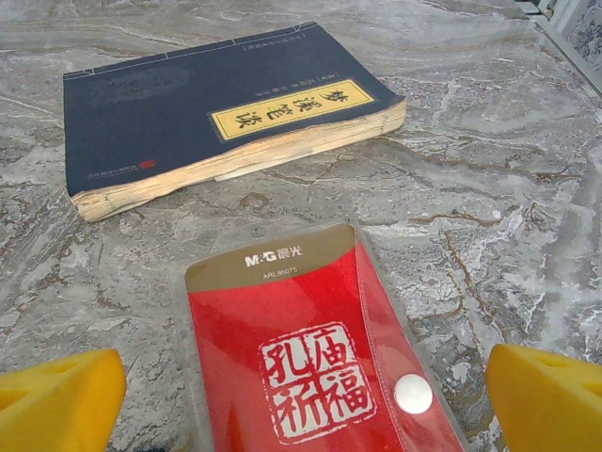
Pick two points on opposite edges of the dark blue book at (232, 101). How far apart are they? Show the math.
True size ≈ 18.5 cm
Edges: (65, 152), (360, 63)
Size in pixels = √((360 - 65)² + (152 - 63)²) = 308 px
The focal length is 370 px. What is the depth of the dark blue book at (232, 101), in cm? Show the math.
Distance = focal length × true size / size in pixels = 370 × 18.5 / 308 = 22.2 cm
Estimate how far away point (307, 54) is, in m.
0.256
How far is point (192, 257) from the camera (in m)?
0.170
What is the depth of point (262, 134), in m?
0.196
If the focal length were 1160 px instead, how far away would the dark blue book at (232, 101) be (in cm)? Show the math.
Distance = focal length × true size / size in pixels = 1160 × 18.5 / 308 = 69.7 cm
